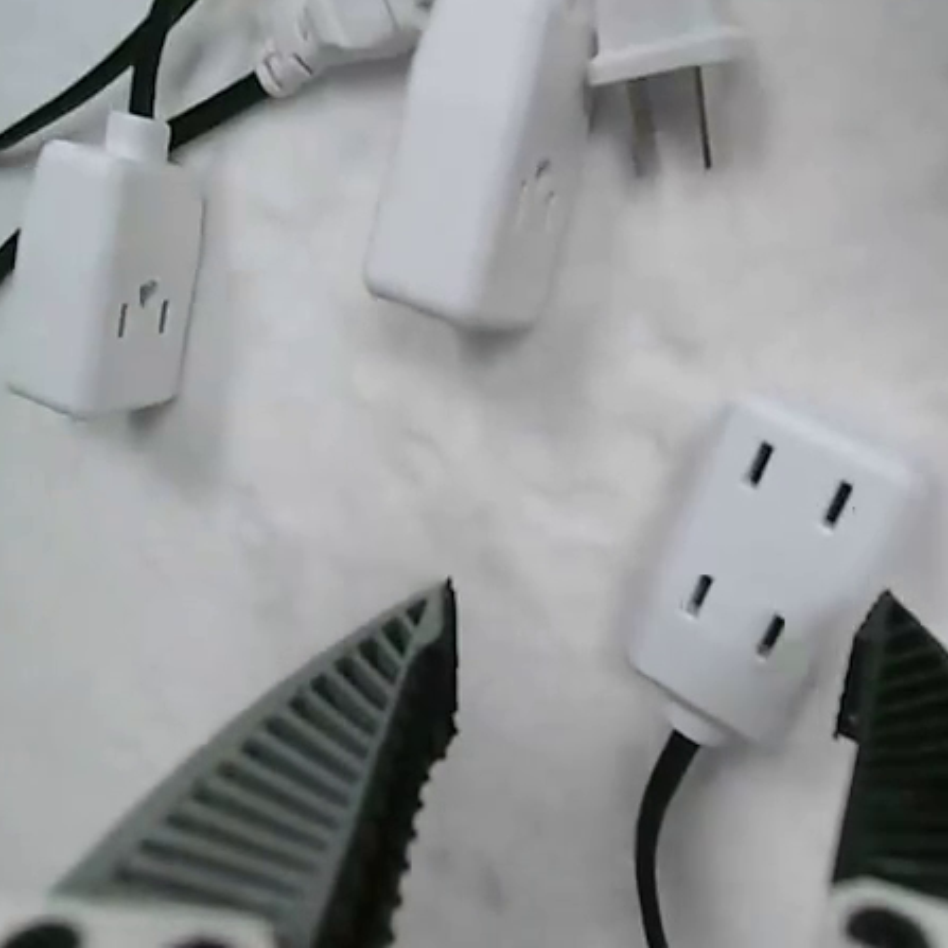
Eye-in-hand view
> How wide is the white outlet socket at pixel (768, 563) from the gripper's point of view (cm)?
2.8 cm
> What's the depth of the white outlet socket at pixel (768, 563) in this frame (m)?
0.145 m
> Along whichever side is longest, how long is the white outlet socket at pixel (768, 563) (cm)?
4.9 cm
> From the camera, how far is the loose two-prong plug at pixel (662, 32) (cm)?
13.7 cm
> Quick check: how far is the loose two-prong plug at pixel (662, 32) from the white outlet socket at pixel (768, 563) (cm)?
7.8 cm
